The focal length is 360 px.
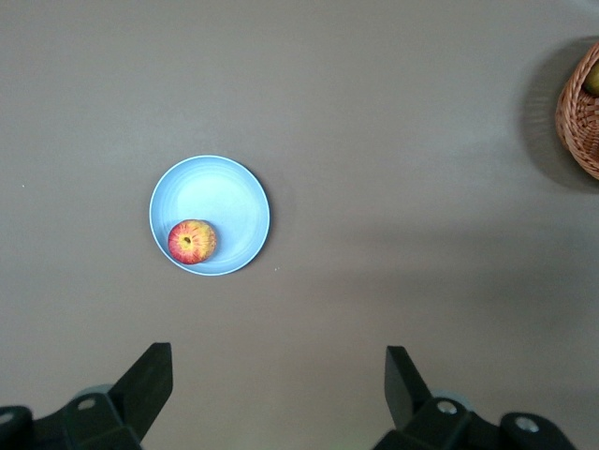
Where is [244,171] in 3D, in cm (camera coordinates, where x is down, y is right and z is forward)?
(-9.4, -9.4, 59.3)

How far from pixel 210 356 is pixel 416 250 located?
0.41 meters

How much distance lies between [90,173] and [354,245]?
46.7cm

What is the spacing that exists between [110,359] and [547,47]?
924 millimetres

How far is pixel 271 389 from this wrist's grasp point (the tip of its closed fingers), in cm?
55.1

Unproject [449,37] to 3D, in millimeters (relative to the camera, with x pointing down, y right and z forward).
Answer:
(-312, 241, 588)

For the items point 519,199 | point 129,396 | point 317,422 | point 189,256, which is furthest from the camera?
point 317,422

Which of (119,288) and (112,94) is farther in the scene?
(119,288)

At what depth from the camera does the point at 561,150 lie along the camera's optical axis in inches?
24.06

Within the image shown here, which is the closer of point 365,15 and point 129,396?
point 129,396

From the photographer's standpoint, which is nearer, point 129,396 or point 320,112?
point 129,396

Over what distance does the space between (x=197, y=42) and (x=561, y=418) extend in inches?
36.52

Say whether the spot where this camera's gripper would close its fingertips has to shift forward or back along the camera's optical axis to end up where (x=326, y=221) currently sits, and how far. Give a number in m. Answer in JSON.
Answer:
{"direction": "forward", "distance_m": 0.460}

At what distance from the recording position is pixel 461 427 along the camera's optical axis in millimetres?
96

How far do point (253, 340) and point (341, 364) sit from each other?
165 mm

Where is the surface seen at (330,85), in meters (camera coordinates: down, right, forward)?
(-0.236, 0.047, 0.596)

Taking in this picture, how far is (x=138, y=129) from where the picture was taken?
60.4 centimetres

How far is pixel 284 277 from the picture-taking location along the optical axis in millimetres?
636

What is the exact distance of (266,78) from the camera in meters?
0.59

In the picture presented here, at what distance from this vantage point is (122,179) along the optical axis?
2.015ft

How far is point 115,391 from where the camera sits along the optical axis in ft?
0.38

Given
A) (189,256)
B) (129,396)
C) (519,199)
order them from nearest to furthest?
(129,396), (189,256), (519,199)

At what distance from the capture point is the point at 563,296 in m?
0.64

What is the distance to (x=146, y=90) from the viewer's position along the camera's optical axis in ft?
1.96

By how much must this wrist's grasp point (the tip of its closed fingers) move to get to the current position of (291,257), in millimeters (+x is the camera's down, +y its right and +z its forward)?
(-13, -9, 468)

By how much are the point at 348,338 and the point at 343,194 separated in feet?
0.85

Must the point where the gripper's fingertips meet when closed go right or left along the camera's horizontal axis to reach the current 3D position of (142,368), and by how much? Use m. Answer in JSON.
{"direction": "left", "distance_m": 0.045}
